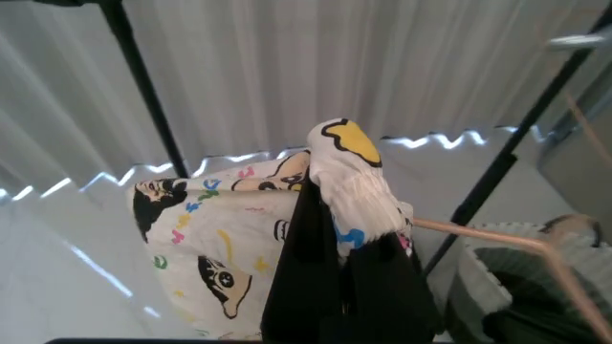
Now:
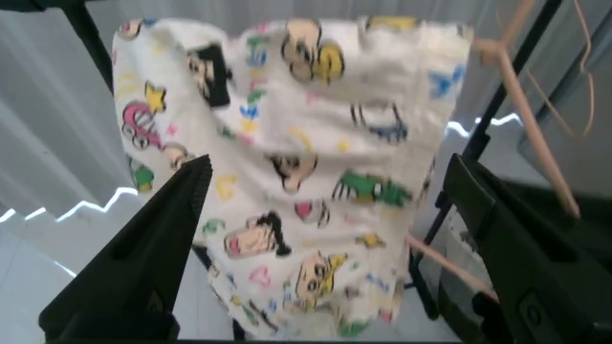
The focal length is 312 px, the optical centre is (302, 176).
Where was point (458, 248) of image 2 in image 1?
[471, 266]
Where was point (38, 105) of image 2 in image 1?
[61, 90]
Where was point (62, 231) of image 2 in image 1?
[75, 215]
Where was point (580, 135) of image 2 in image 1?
[606, 156]
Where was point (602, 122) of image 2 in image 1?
out of view
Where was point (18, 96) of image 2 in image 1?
[42, 79]
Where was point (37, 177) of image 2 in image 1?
[55, 160]
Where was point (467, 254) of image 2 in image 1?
[481, 273]
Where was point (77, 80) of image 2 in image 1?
[100, 68]
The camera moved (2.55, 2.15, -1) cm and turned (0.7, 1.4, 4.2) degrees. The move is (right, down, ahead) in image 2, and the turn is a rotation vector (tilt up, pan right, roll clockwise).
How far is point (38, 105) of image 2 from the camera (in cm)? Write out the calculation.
Same point in image 1: (61, 90)
Lens distortion: small
Corrected for the turn = (61, 90) rotated by (-0.7, -1.4, -4.2) degrees = (44, 111)
Parallax in x = 44 − 38 = 6 px, too small to triangulate
Depth ≈ 114.9 cm
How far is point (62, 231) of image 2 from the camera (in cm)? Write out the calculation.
Same point in image 1: (75, 215)
Lens distortion: small
Corrected for the turn = (75, 215) rotated by (-0.7, -1.4, -4.2) degrees = (66, 237)
Parallax in y = 237 − 231 = 6 px, too small to triangulate
Depth ≈ 138.9 cm
